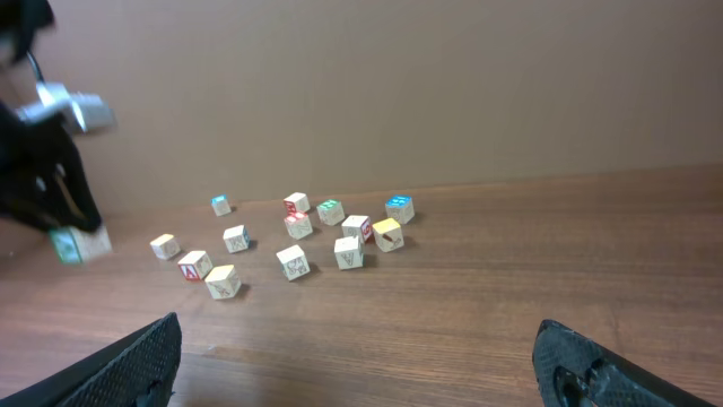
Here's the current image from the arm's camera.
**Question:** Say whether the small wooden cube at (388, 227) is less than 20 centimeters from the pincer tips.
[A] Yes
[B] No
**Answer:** B

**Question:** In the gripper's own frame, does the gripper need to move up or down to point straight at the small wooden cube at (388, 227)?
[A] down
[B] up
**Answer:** A

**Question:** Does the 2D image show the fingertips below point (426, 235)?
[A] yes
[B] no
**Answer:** A

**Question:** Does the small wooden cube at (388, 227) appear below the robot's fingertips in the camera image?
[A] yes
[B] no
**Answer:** B

